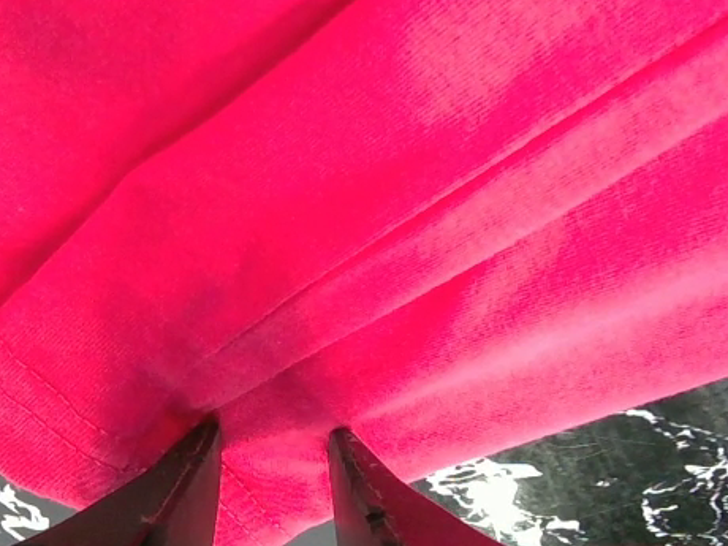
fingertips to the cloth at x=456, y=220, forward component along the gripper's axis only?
7 millimetres
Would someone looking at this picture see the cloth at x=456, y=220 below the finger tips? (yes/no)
no
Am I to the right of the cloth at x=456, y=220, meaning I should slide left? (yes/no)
no
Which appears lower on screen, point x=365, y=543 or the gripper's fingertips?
point x=365, y=543
